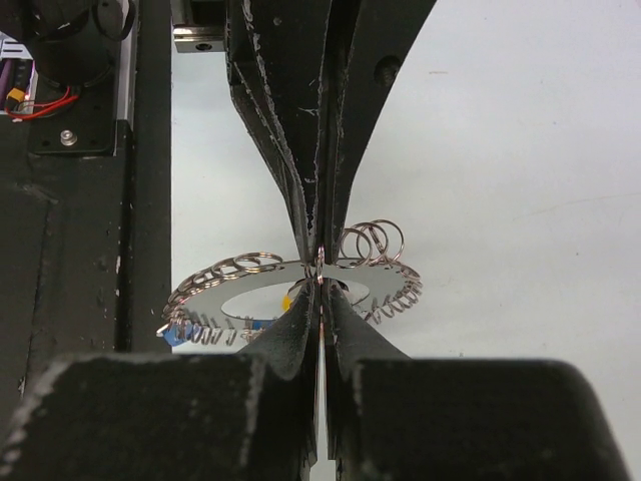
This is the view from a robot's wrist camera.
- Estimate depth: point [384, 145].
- About 42.9 centimetres.
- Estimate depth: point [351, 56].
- About 11.2 centimetres.
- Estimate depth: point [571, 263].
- About 41.8 centimetres.
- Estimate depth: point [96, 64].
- About 36.7 centimetres.
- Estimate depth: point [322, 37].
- About 10.6 centimetres.
